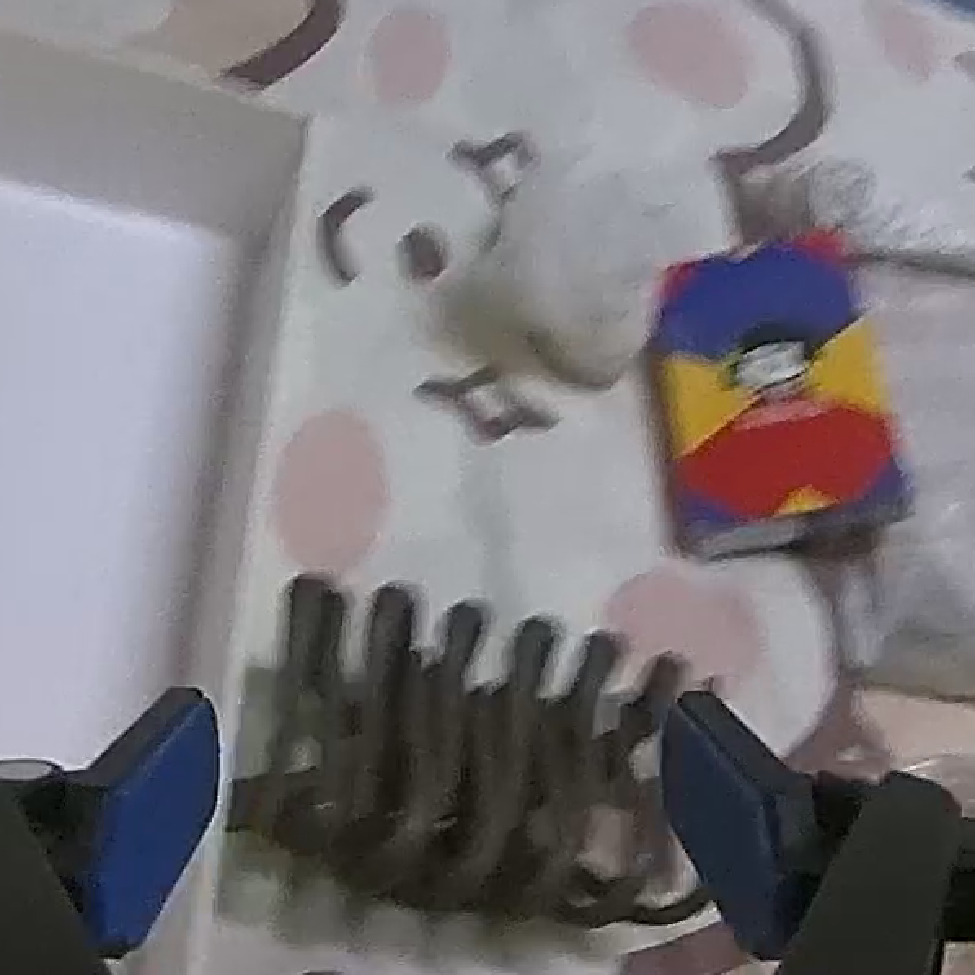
To hold on to the colourful card pack with a single half-width crop, which side should I cut away, right or left?
Answer:
left
The colourful card pack never gets reached by a sideways scan starting at the image centre if the scan goes which way, right or left?
Answer:
left
